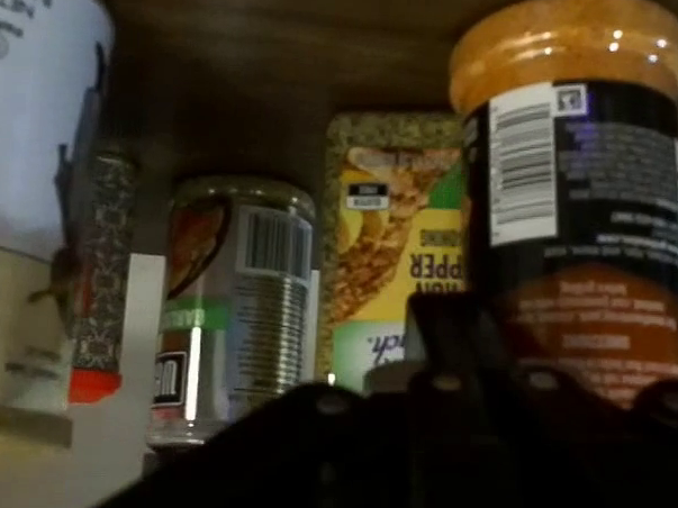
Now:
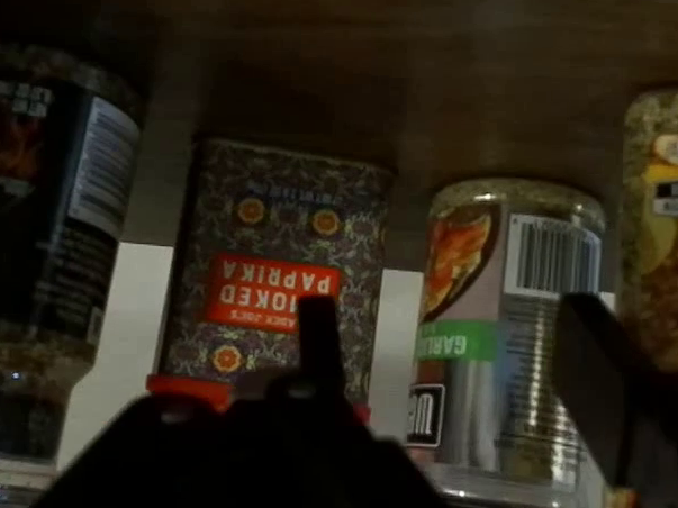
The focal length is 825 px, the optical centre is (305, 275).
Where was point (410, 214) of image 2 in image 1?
[150, 203]
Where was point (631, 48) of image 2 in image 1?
[331, 80]
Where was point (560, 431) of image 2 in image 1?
[282, 384]
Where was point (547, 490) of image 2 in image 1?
hidden
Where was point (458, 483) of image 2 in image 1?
[200, 434]
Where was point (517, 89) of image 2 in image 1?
[245, 104]
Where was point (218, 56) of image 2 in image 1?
out of view
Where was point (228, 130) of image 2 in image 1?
out of view
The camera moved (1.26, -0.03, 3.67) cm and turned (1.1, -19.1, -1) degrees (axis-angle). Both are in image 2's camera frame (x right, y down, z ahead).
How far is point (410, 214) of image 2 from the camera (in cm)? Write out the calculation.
Match in image 1: (150, 203)
Lens distortion: small
With the camera's turn undone = (150, 203) rotated by (-1.1, 19.1, 1) degrees = (429, 219)
Disparity in x = 429 − 410 = 19 px
Pixels from centre = 429 − 305 = 124 px
Depth = (focal length × move right − pixels from centre × move ahead) / disparity = (825 × 1.26 − 124 × 3.67) / 19 = (1039.5 − 455.08) / 19 = 584.42 / 19 = 30.8 cm
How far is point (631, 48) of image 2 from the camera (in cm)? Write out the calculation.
Match in image 1: (331, 80)
Lens distortion: small
With the camera's turn undone = (331, 80) rotated by (-1.1, 19.1, 1) degrees = (623, 87)
Disparity in y = 87 − 48 = 39 px
Pixels from centre = 87 − 275 = -188 px
Depth = (focal length × move down − pixels from centre × move ahead) / disparity = (825 × (-0.03) − (-188) × 3.67) / 39 = (-24.75 − (-689.96)) / 39 = 665.21 / 39 = 17.1 cm
